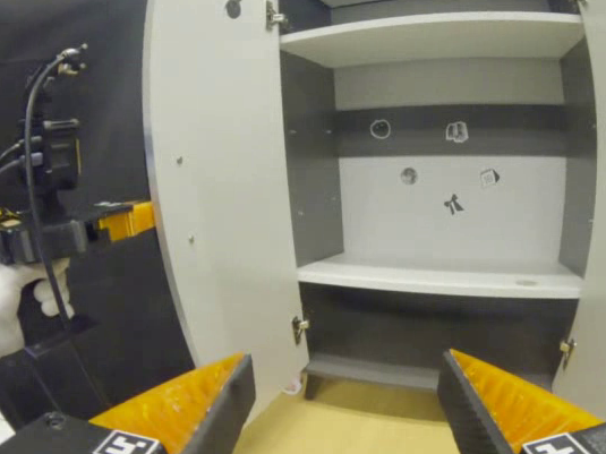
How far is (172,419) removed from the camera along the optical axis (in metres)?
0.096

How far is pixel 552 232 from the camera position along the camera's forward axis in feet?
2.195

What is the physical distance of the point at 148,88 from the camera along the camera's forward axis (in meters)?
0.325

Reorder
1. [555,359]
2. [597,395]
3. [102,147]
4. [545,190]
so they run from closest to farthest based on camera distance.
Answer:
[597,395] < [555,359] < [545,190] < [102,147]

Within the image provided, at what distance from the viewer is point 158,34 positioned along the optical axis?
12.37 inches

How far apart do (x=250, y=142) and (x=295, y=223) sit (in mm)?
212

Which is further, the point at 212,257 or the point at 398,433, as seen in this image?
the point at 398,433

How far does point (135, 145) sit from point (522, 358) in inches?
47.25

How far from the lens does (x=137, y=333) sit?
3.638ft

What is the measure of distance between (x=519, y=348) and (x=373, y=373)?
0.316 meters

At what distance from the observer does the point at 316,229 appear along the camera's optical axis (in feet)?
2.443

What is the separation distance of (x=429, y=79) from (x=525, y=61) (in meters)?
0.218

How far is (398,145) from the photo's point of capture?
77.7 centimetres

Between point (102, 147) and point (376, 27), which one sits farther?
point (102, 147)

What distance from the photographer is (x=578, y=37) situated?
36.1cm

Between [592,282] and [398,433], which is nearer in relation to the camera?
[592,282]

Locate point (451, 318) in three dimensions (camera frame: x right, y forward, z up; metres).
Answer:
(0.332, 0.752, -0.240)

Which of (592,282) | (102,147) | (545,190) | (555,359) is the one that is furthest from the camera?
(102,147)

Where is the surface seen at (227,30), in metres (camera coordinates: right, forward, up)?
(-0.109, 0.410, 0.293)

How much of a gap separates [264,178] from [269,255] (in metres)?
0.137

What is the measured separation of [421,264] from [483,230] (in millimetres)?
177

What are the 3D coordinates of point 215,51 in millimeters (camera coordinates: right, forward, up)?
(-117, 402, 249)

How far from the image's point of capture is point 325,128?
2.468 feet
